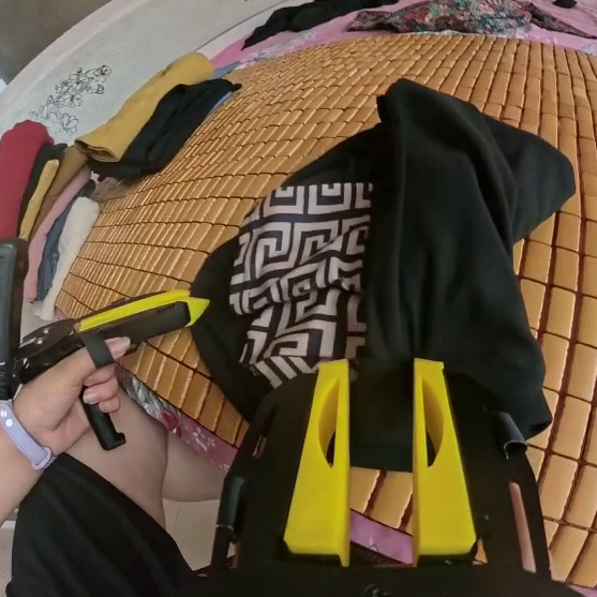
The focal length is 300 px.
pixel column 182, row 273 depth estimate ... 32.9 cm
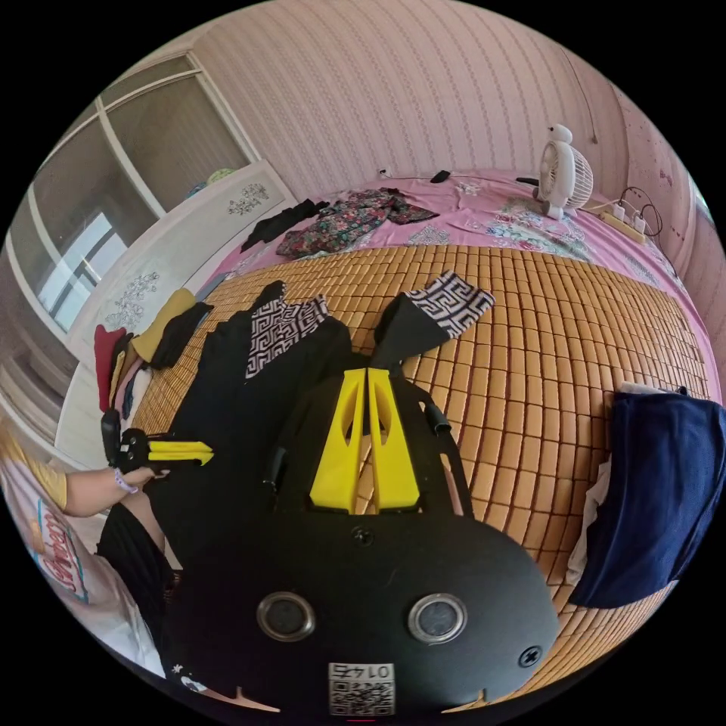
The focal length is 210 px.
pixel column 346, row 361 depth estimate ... 30.1 cm
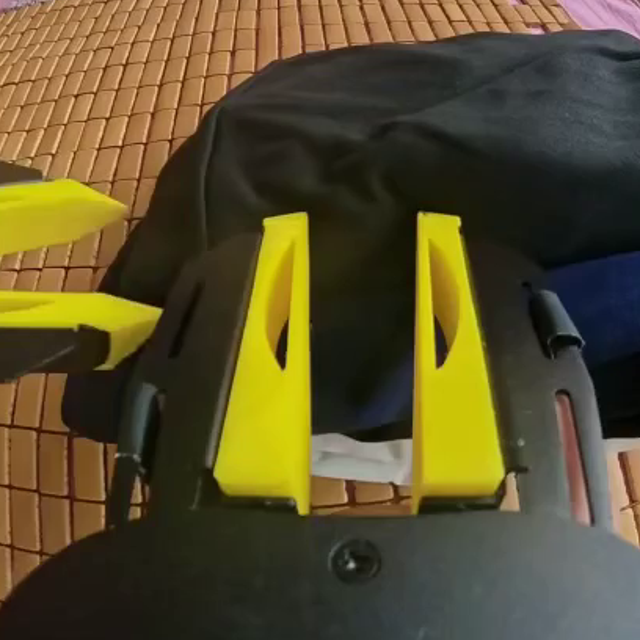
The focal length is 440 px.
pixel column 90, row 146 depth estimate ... 32.8 cm
